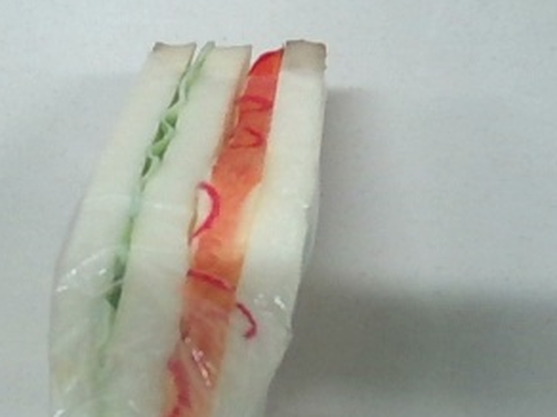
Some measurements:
What's the distance to the spot at pixel (386, 52) from the camera position? Answer in a sentence. The depth is 9.2 in.
How far does the wedge @ (191, 286) sit from the spot at pixel (321, 79)? Answer in a sentence. They're about 2.9 in apart.
How far away from the viewer does the wedge @ (191, 286) sit? Tell me briefly. Maybe 5.8 in.
Work out how far the spot at pixel (191, 406) is from the camera's viewpoint. Answer in a sentence. Its depth is about 5.3 in.
In the actual world, the spot at pixel (485, 309) is how far from the spot at pixel (510, 412)? Tell me briefly. approx 1.4 in
Does the spot at pixel (357, 315) lie beyond 6 in of the camera? (Y/N) Y.
